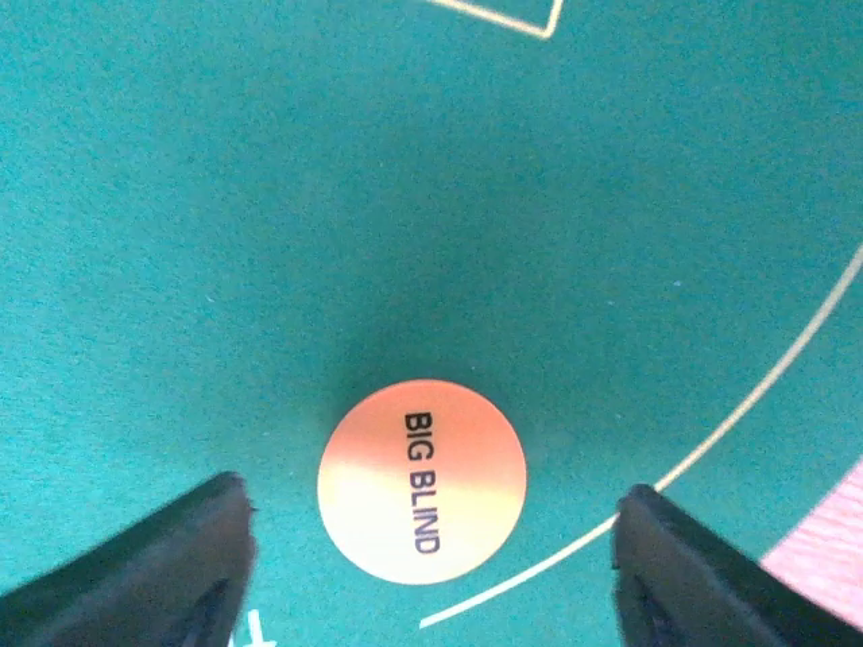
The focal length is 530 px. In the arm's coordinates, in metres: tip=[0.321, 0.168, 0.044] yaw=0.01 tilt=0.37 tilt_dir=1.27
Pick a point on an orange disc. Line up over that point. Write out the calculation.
Orange disc: at (424, 472)
Spot straight below the gripper: (425, 458)
Offset right in the picture: about 0.000 m
Offset up in the picture: about -0.004 m
Picture right, in the arm's axes = (cos(yaw), sin(yaw)) = (cos(0.01), sin(0.01)) = (1.000, 0.010)
Picture up, in the arm's axes = (-sin(yaw), cos(yaw)) = (-0.010, 1.000)
Move = offset right * picture right + offset up * picture up = 0.000 * (1.000, 0.010) + (-0.004) * (-0.010, 1.000) = (0.000, -0.004) m
New position = tip + move = (0.321, 0.168) + (0.000, -0.004) = (0.321, 0.164) m
Distance to move = sqrt(0.000^2 + (-0.004)^2) = 0.004 m
Lined up to begin with (within 0.02 m)? 0.004 < 0.02, so yes
